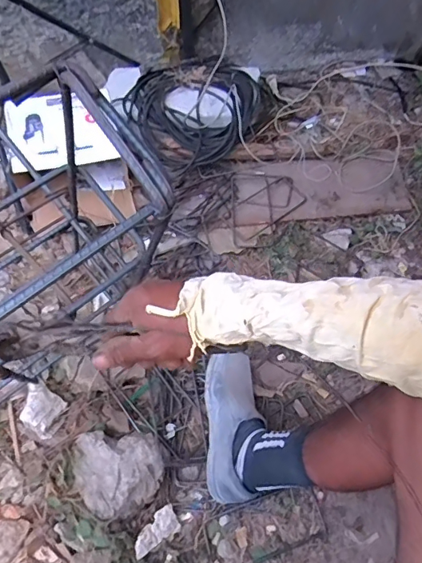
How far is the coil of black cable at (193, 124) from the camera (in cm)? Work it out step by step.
Opposite edges: (157, 156), (258, 71)
True size ≈ 32.8 cm
Apparent size = √((258 − 157)² + (156 − 71)²) = 132 px
Focal length ≈ 470 px
Depth = focal length × true size ÷ apparent size = 470 × 32.8 ÷ 132 = 116.8 cm
